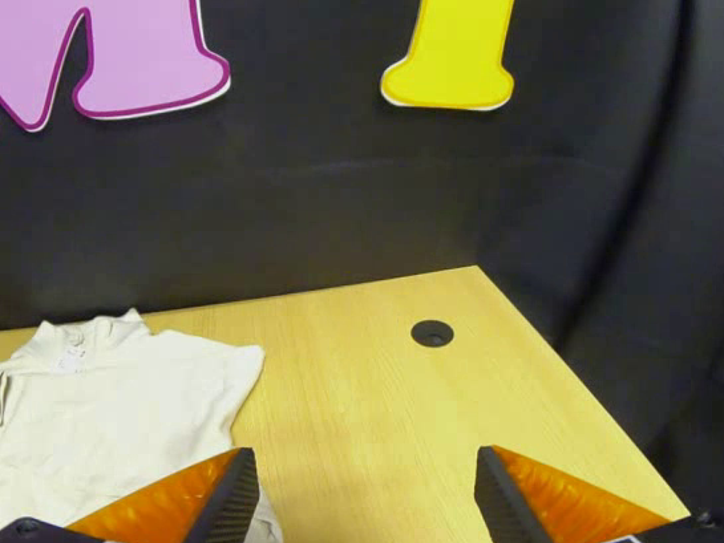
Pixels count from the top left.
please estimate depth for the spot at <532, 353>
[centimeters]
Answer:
50.6
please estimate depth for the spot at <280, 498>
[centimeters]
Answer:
33.9
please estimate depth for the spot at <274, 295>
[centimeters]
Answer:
60.3
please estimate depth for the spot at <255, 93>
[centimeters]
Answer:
37.3
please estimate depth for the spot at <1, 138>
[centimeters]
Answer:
29.4
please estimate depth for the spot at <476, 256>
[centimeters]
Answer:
65.6
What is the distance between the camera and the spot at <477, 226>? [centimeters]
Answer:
60.7
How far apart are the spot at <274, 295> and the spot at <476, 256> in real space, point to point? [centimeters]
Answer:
31.8
